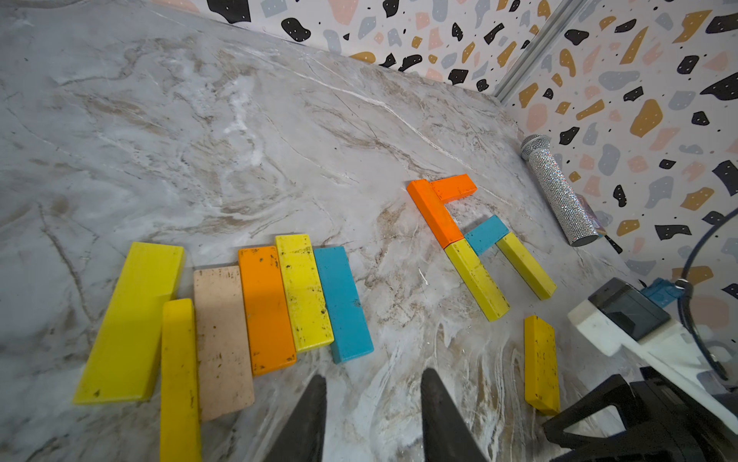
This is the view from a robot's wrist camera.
deeper of the spot at pixel (602, 398) and the spot at pixel (591, 254) = the spot at pixel (591, 254)
depth difference (the spot at pixel (336, 36) farther than the spot at pixel (381, 412)) = 269 millimetres
relative depth the spot at pixel (366, 107) wrt the spot at pixel (200, 109) = 132 millimetres
the spot at pixel (381, 412) distance from the spot at pixel (602, 398) = 192 millimetres
point-to-point distance the spot at pixel (535, 173)–the spot at pixel (200, 109) = 563 millimetres
the spot at pixel (535, 173) z distance from camera = 511 millimetres
